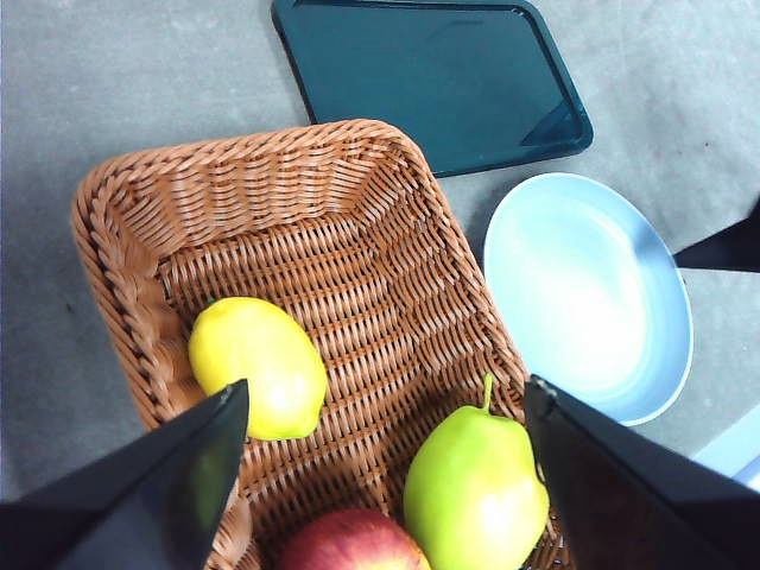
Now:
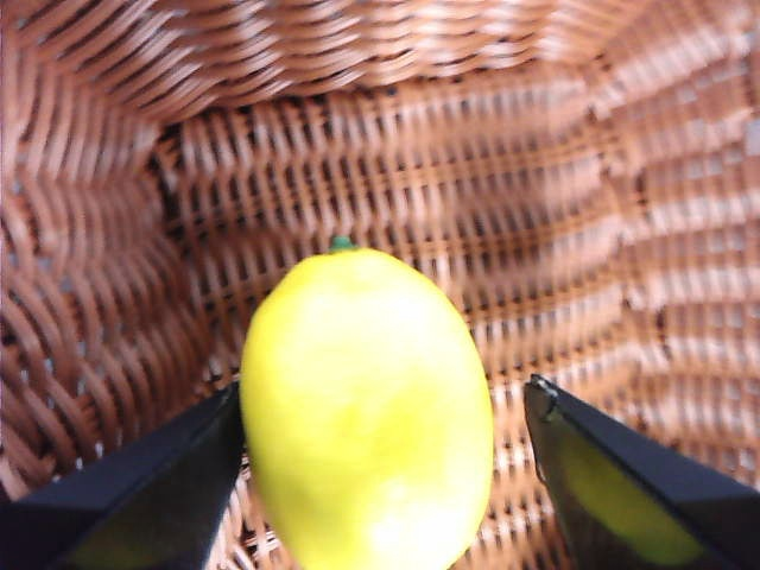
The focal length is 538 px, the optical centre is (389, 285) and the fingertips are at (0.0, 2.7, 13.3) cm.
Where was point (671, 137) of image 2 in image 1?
[392, 234]
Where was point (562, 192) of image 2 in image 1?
[355, 266]
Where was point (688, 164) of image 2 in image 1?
[401, 243]
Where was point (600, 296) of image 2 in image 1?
[386, 311]
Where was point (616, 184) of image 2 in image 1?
[379, 260]
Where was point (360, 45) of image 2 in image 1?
[248, 213]
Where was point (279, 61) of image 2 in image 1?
[212, 224]
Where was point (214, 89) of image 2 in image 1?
[184, 239]
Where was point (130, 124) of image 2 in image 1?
[149, 257]
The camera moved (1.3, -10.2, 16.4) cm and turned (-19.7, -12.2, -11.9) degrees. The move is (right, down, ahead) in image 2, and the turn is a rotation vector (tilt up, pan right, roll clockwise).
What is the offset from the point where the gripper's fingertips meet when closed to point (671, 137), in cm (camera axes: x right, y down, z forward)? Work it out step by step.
Same point in image 1: (392, 234)
Lens distortion: small
With the camera's turn undone = (392, 234) rotated by (19.7, 12.2, 11.9) degrees = (548, 44)
Shift in x = 548 - 671 = -123 px
Pixels from centre = 548 - 389 = 159 px
Depth = (focal length * move right - pixels from centre * move ahead) / shift = (538 * 1.3 - 159 * 16.4) / (-123) = (699.4 - 2607.6) / (-123) = -1908.2 / (-123) = 15.5 cm
Right of the camera = (x - centre x) * depth / focal length = (671 - 389) * 15.5 / 538 = 8.1 cm
Down from the camera = (y - centre y) * depth / focal length = (137 - 285) * 15.5 / 538 = -4.3 cm
From the fingertips = (right, down, depth) - fingertips = (8.1, -4.3, 15.5) - (0.0, 2.7, 13.3) = (8.1, -7.0, 2.2) cm
Between the fingers? no
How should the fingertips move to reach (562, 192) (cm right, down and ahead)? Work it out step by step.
Same point in image 1: (355, 266)
Lens distortion: small
With the camera's turn undone = (355, 266) rotated by (19.7, 12.2, 11.9) degrees = (498, 75)
Shift in y = 75 - 192 = -117 px
Pixels from centre = 75 - 285 = -210 px
Depth = (focal length * move down - pixels from centre * move ahead) / shift = (538 * (-10.2) - (-210) * 16.4) / (-117) = (-5487.6 - (-3444)) / (-117) = -2043.6 / (-117) = 17.5 cm
Right of the camera = (x - centre x) * depth / focal length = (562 - 389) * 17.5 / 538 = 5.6 cm
Down from the camera = (y - centre y) * depth / focal length = (192 - 285) * 17.5 / 538 = -3.0 cm
From the fingertips = (right, down, depth) - fingertips = (5.6, -3.0, 17.5) - (0.0, 2.7, 13.3) = (5.6, -5.7, 4.2) cm
Between the fingers? no
